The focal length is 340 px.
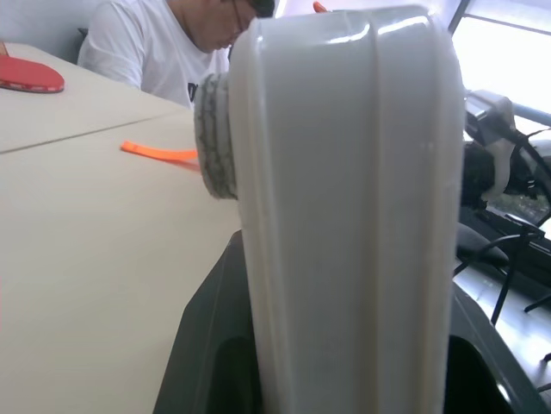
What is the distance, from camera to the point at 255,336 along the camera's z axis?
0.061 metres

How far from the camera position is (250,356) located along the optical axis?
61mm

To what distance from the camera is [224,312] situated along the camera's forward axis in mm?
63

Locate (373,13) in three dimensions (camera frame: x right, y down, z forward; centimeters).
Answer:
(1.8, -3.6, 6.1)

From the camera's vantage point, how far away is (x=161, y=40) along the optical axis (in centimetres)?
83.3

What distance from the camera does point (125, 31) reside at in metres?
0.771

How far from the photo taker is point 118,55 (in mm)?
733

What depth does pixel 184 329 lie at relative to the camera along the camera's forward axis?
6.2 centimetres

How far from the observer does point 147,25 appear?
2.665 feet

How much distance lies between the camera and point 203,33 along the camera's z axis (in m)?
0.839

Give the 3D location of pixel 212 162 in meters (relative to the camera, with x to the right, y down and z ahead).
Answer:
(-0.012, -0.009, 0.066)

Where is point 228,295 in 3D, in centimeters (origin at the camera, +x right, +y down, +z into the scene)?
(-0.9, 1.7, 6.6)
